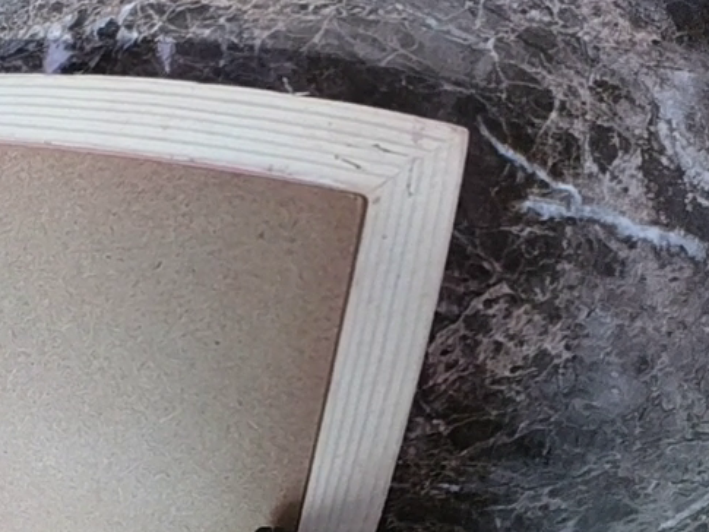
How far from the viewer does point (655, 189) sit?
9.6 centimetres

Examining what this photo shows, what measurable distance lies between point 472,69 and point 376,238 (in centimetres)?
4.1

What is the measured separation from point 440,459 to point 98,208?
0.091m

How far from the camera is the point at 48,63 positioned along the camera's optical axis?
0.100m

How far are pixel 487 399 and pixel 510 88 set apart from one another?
0.065 meters

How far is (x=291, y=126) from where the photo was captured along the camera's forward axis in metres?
0.087

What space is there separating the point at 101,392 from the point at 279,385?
41 millimetres

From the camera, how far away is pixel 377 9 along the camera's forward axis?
97mm

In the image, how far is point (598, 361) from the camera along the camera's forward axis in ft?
0.324

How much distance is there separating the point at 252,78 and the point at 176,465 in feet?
0.278

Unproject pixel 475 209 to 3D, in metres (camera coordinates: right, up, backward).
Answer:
(0.024, 0.011, -0.098)

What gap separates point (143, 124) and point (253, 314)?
0.144 feet

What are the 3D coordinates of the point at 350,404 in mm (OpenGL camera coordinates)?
(-1, -27, -96)

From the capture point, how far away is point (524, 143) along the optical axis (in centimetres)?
9.7

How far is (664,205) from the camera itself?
0.096 metres

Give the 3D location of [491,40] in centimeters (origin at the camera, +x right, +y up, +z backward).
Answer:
(2.9, 4.8, -9.6)

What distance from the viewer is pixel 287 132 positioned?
8.7 cm

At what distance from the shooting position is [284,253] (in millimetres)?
100
